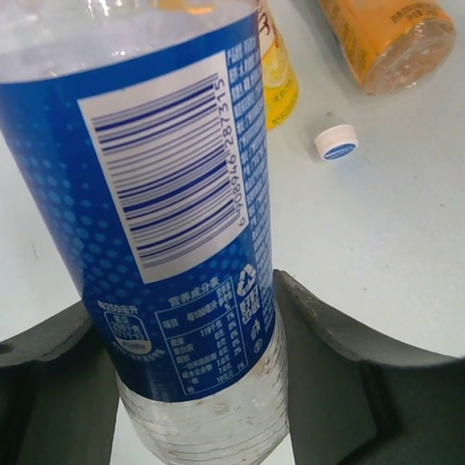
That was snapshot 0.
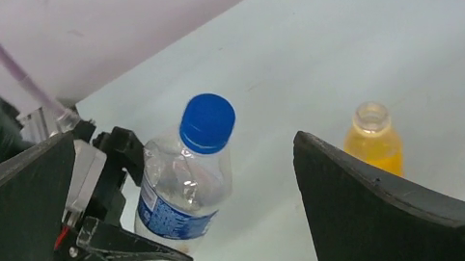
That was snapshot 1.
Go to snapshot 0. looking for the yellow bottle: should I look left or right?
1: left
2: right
2
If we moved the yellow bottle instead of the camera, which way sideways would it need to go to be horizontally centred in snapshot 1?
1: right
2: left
2
